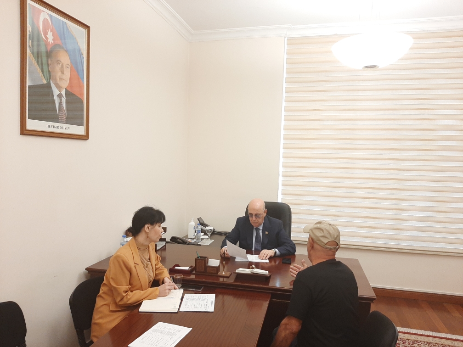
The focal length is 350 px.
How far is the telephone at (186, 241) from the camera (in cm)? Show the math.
Edges: (170, 238), (200, 244)
Real size parallel to the image plane ≈ 34.1 cm
Size in the image = √((200 - 170)² + (244 - 238)²) = 31 px
Depth = focal length × real size / size in the image = 350 × 34.1 / 31 = 385.0 cm
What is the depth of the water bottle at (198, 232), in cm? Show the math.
Edges: (198, 223), (198, 242)
Real size parallel to the image plane ≈ 21.7 cm
Size in the image = 242 - 223 = 19 px
Depth = focal length × real size / size in the image = 350 × 21.7 / 19 = 399.7 cm
